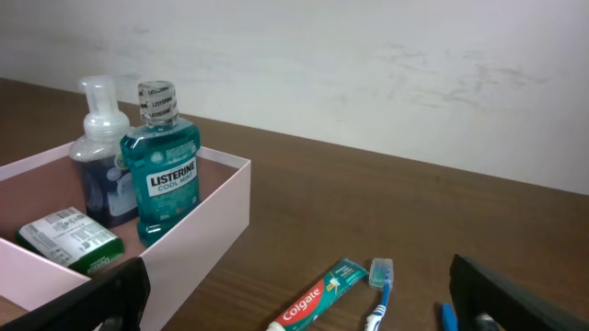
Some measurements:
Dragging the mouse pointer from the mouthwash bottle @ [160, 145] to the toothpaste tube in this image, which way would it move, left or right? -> Right
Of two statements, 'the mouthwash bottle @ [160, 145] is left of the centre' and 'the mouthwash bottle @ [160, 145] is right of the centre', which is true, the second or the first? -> The first
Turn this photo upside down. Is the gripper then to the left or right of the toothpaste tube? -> Right
